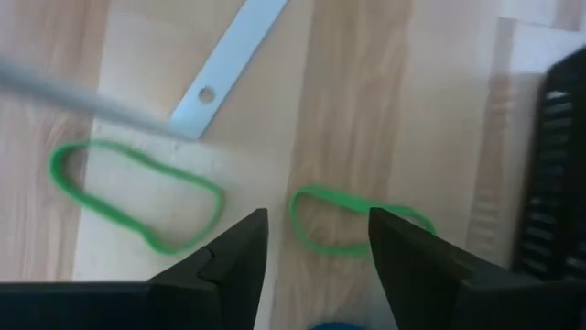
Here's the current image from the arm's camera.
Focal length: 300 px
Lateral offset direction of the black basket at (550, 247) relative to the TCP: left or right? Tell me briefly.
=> I'd say right.
